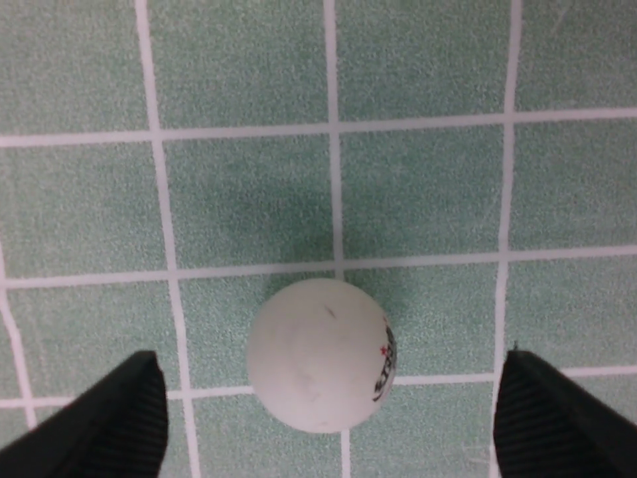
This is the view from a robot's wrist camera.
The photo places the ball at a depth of 13.9 cm.
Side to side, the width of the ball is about 3.6 cm.
